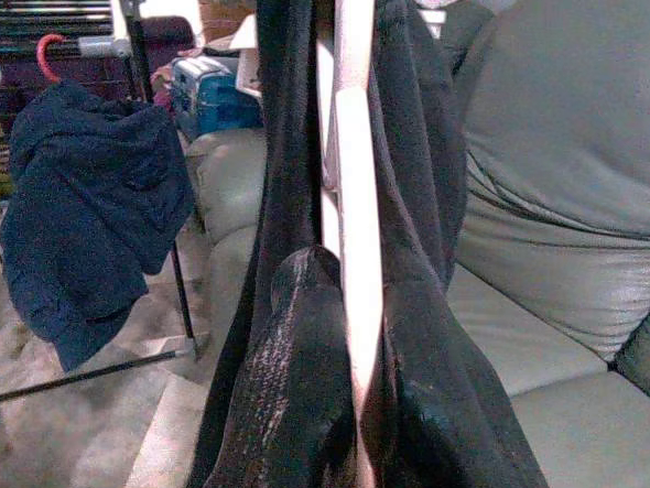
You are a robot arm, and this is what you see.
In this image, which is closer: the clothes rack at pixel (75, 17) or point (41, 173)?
point (41, 173)
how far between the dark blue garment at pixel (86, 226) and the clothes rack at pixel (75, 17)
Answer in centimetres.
45.4cm
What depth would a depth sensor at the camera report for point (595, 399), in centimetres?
62.2cm
